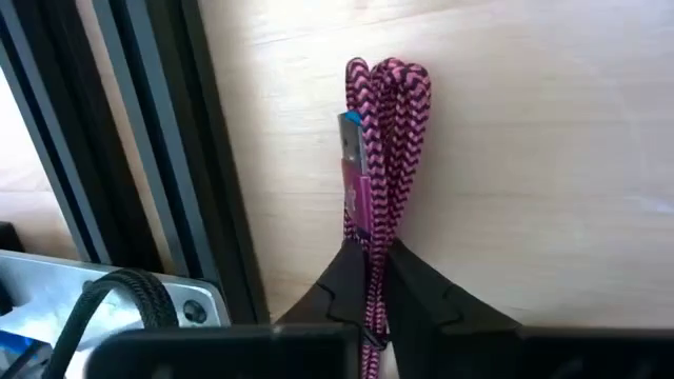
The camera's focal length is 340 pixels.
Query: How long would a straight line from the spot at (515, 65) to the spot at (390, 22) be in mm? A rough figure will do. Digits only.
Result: 31
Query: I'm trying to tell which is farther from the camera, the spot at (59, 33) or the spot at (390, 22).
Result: spot at (59, 33)
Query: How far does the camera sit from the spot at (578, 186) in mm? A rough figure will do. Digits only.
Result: 79
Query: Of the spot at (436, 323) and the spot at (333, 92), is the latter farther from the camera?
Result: Yep
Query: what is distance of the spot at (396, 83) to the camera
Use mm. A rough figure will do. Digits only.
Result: 84
